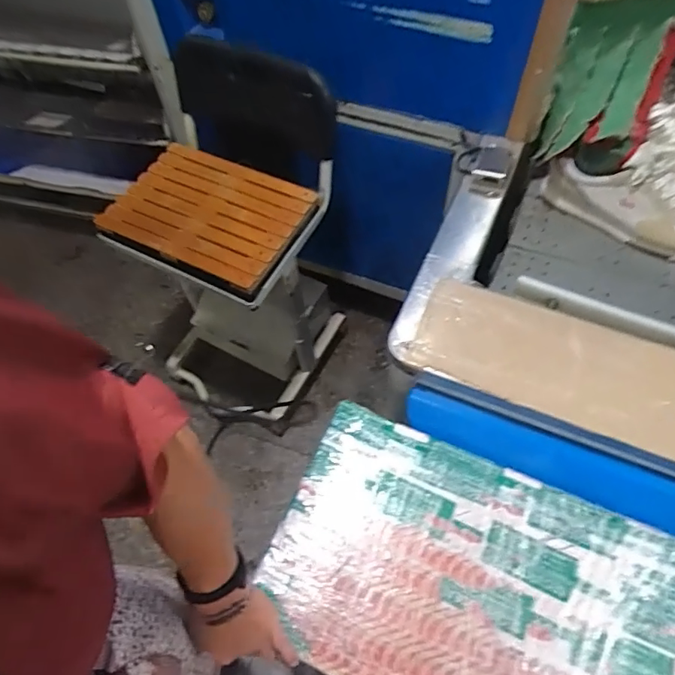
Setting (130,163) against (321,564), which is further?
(130,163)

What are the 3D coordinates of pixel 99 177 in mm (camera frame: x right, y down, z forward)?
(-756, -510, 1667)

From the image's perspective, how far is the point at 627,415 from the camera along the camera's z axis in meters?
0.684

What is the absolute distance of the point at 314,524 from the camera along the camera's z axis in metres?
0.696

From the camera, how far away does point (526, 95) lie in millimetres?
911

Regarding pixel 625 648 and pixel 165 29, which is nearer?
pixel 625 648

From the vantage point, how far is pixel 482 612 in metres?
0.638

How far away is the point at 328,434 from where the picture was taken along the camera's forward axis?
0.757 m

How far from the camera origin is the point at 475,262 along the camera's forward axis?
0.837 m

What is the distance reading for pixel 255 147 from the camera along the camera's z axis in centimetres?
121.0

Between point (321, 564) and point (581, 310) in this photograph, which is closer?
point (321, 564)

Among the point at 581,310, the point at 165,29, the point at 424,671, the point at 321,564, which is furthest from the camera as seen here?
the point at 165,29

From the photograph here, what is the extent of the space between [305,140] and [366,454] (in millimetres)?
732

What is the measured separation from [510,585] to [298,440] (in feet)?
3.143

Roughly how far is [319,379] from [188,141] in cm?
77.9

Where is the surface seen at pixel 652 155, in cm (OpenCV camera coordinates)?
(48.3, -28.0, 80.7)

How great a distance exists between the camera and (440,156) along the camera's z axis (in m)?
1.096

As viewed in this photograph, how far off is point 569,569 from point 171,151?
109.8cm

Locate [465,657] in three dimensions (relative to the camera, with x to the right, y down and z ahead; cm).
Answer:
(15.0, 37.5, 61.5)

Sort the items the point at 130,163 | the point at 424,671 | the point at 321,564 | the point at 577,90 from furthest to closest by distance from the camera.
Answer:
the point at 130,163, the point at 577,90, the point at 321,564, the point at 424,671

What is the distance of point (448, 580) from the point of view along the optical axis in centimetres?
65.7

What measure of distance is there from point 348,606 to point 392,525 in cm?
11.2
